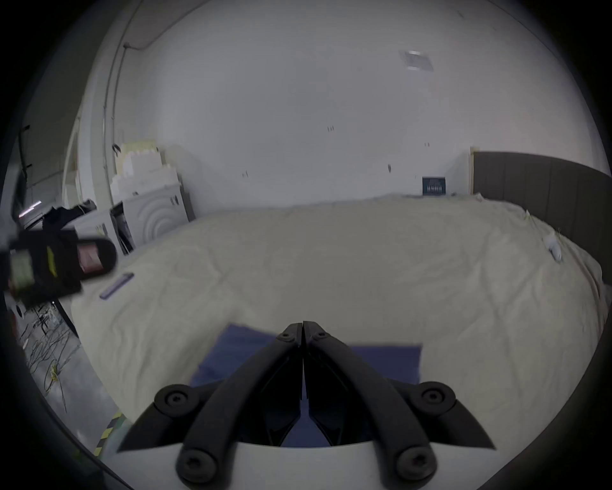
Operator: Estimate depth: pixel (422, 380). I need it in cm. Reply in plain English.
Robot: Pixel (422, 380) sits 13.2 centimetres from the camera.
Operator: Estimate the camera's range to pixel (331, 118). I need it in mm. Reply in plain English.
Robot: The distance from the camera to pixel (331, 118) is 929 millimetres.
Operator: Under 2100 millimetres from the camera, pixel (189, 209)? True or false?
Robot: True
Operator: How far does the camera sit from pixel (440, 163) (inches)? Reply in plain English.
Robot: Relative to the camera, pixel (440, 163) sits at a depth of 34.6 inches.
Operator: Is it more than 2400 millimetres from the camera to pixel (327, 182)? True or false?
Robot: False
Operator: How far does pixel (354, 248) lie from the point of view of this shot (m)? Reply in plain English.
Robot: In camera coordinates, pixel (354, 248) has a depth of 0.426 metres.
